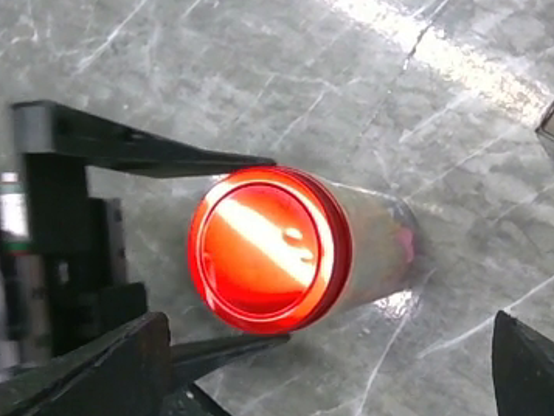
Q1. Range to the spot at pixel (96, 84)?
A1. approximately 0.429 m

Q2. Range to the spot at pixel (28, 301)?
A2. approximately 0.251 m

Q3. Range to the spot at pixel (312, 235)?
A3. approximately 0.218 m

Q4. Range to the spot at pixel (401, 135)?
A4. approximately 0.333 m

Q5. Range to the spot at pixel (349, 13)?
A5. approximately 0.349 m

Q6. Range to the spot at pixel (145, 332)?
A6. approximately 0.134 m

